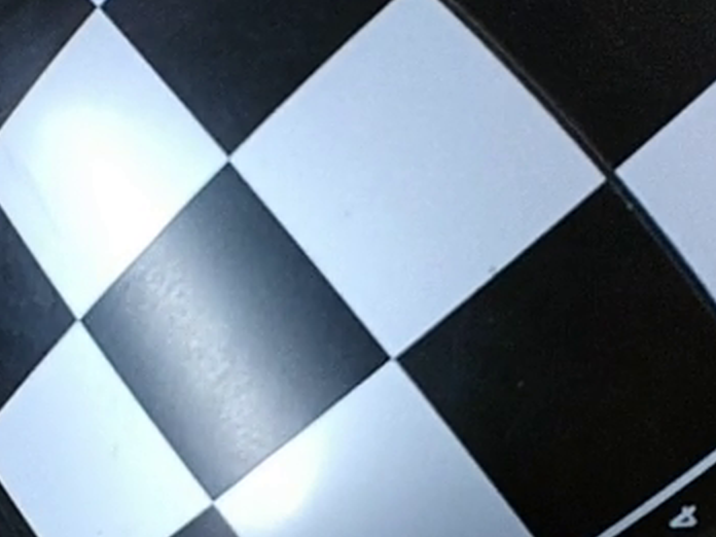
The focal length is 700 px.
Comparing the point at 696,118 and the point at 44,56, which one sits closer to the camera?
the point at 696,118

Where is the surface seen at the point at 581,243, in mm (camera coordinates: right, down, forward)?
(26, -3, 78)

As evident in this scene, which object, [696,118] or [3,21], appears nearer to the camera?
[696,118]

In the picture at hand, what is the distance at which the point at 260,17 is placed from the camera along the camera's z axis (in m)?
0.09

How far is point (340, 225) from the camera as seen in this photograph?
0.09 m

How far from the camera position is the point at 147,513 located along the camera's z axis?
9.4 centimetres

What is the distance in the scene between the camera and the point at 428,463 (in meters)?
0.08

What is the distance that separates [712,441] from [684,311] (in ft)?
0.05

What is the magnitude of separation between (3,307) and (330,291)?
0.05 m

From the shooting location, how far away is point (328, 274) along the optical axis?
87mm

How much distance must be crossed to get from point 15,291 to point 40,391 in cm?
1.6

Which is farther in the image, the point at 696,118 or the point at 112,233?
the point at 112,233

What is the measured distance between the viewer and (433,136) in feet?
0.27

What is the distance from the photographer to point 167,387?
9.3 cm

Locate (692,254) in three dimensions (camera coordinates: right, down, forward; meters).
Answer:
(0.039, -0.002, 0.075)

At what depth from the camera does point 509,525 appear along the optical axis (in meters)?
0.08

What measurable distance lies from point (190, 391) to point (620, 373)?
5.6 centimetres

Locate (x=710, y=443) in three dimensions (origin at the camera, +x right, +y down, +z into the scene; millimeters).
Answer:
(42, 20, 74)

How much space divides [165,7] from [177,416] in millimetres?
57

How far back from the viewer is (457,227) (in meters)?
0.08

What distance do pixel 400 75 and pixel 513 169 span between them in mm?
18
